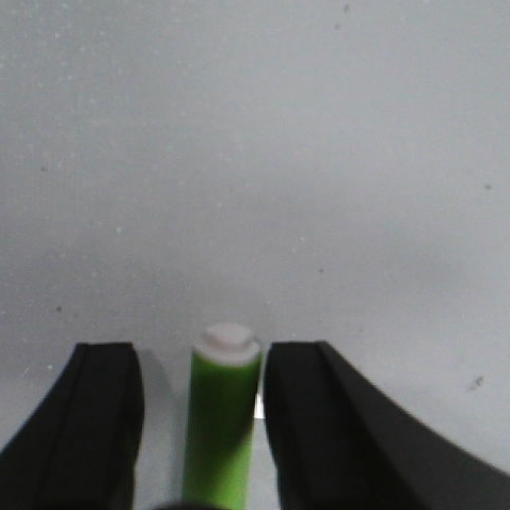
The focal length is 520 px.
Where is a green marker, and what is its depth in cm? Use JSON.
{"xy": [226, 355], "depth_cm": 11.0}
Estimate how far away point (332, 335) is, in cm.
13.3
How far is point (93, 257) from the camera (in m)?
0.13
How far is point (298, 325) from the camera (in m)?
0.13
